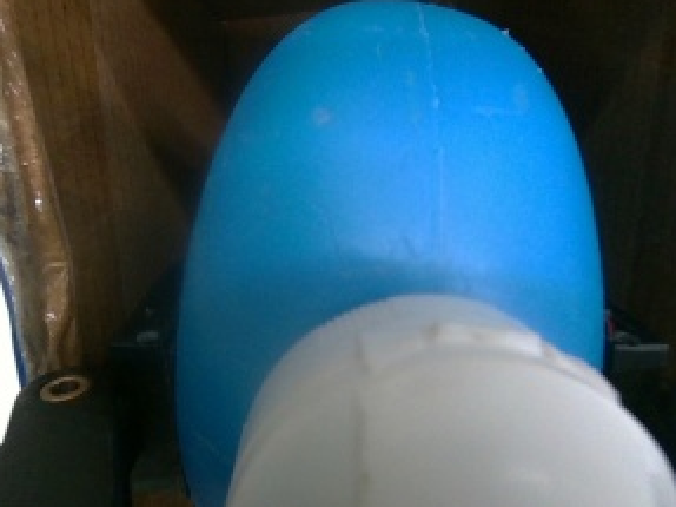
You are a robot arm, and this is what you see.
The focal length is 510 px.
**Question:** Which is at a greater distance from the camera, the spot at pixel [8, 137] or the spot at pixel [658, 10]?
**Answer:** The spot at pixel [658, 10]

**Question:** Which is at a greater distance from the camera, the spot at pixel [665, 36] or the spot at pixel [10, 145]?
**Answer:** The spot at pixel [665, 36]

